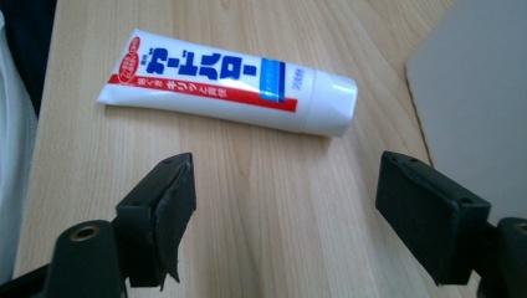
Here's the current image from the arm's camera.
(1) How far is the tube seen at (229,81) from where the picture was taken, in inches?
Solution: 6.1in
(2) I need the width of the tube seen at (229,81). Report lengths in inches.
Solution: 1.6in
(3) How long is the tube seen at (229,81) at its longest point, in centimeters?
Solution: 14.9cm
